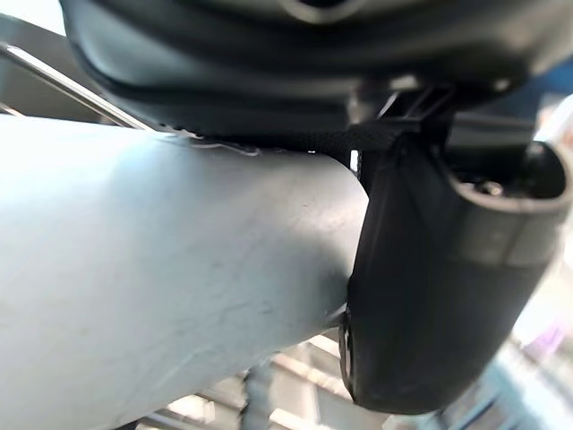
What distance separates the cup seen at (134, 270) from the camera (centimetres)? 5.2
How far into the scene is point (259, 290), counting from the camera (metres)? 0.065
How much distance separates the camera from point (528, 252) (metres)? 0.045
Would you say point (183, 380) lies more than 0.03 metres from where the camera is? Yes.
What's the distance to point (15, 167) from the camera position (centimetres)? 5.0
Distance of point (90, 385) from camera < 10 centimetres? Yes.
